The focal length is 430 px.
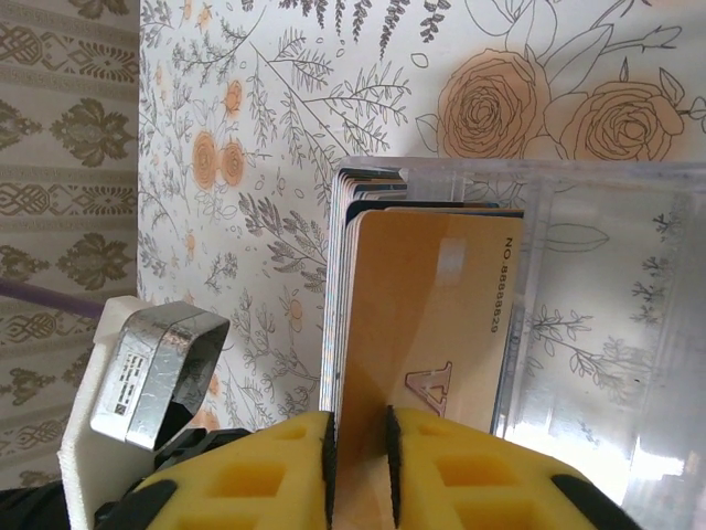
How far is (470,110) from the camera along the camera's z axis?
0.475ft

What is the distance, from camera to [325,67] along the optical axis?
19.6 centimetres

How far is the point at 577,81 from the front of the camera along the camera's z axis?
0.393ft

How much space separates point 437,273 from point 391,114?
0.328ft

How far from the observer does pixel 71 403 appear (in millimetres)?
517

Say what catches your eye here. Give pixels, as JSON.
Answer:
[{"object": "clear box", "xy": [596, 331]}]

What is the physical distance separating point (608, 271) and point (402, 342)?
0.067 metres

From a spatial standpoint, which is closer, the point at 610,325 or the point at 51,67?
the point at 610,325

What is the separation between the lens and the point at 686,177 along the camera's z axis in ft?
0.341

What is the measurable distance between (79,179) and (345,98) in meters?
0.386

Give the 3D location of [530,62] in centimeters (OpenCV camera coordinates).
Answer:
(5.2, -6.1, 12.9)

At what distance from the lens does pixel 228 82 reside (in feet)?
0.862

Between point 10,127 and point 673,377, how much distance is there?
52.1cm

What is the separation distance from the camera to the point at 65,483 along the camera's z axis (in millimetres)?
135

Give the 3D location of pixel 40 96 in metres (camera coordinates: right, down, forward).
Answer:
(-0.300, -0.159, 0.404)

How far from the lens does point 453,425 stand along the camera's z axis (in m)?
0.080

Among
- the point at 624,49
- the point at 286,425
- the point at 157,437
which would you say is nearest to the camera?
the point at 286,425

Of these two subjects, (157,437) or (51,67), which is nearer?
(157,437)
